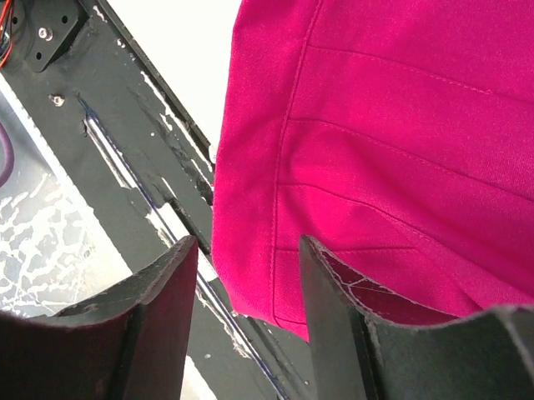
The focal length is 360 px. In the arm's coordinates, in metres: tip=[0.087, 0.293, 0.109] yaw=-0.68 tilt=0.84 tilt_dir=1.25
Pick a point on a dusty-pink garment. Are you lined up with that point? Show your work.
Dusty-pink garment: at (413, 147)
Going straight down, the gripper lands at: (292, 216)
Error right in the picture ≈ 0.065 m
Error up in the picture ≈ 0.040 m
Picture right, in the arm's axes = (cos(yaw), sin(yaw)) = (cos(-0.68), sin(-0.68)) = (0.778, -0.629)
Picture up, in the arm's axes = (-sin(yaw), cos(yaw)) = (0.629, 0.778)
Move = error right · picture right + error up · picture up = 0.065 · (0.778, -0.629) + 0.040 · (0.629, 0.778) = (0.076, -0.010) m
New position = tip + move = (0.087, 0.293) + (0.076, -0.010) = (0.163, 0.283) m
Length of the move = √(0.076² + (-0.010)²) = 0.077 m
Lined up (within 0.02 m)? 0.077 ≥ 0.02, so no
